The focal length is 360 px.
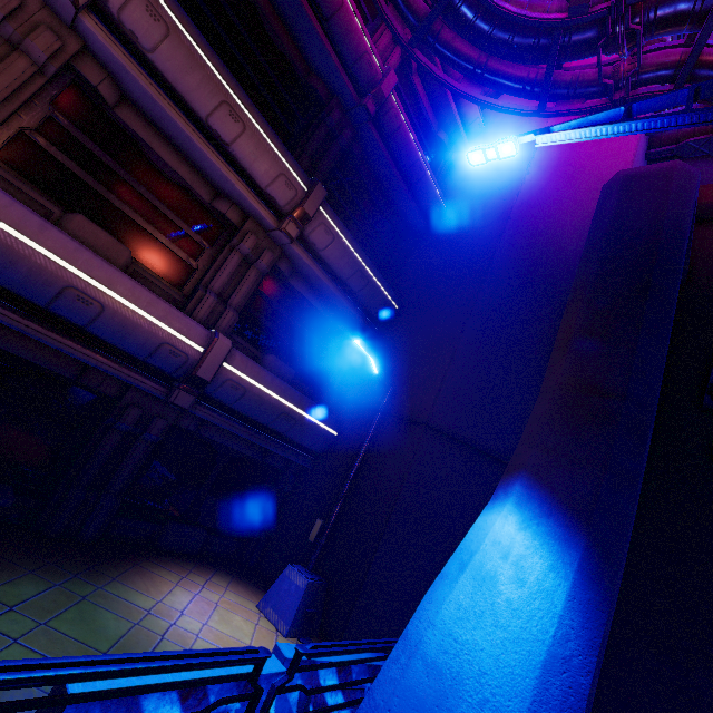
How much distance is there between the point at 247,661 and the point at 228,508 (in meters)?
7.50

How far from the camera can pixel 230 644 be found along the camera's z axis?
236 inches

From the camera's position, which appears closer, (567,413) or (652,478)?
(567,413)

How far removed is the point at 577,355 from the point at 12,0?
33.9ft

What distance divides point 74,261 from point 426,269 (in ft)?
32.1

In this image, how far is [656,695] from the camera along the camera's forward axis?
6102mm

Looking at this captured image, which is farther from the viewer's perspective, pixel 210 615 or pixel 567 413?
pixel 210 615

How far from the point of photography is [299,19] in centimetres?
883

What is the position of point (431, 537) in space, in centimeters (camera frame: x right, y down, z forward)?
(179, 432, 850)

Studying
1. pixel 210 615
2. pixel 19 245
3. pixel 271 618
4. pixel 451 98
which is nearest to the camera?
pixel 19 245

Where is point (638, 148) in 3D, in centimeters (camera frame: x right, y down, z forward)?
(1037, -763, 1309)

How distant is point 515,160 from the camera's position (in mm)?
12812

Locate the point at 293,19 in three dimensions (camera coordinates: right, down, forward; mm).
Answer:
(-1568, -8397, 8883)

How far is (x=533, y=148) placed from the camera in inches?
497

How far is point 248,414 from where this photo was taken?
28.7 feet

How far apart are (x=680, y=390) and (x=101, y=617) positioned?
1181 centimetres

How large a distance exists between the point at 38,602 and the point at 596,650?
22.1ft

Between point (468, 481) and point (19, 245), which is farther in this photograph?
point (468, 481)

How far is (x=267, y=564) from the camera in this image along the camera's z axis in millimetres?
9758

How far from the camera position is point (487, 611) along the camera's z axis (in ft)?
11.3

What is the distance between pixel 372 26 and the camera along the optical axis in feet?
37.2

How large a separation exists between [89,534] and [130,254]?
218 inches

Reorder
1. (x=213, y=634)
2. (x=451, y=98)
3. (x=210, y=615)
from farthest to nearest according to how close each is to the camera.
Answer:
(x=451, y=98) → (x=210, y=615) → (x=213, y=634)
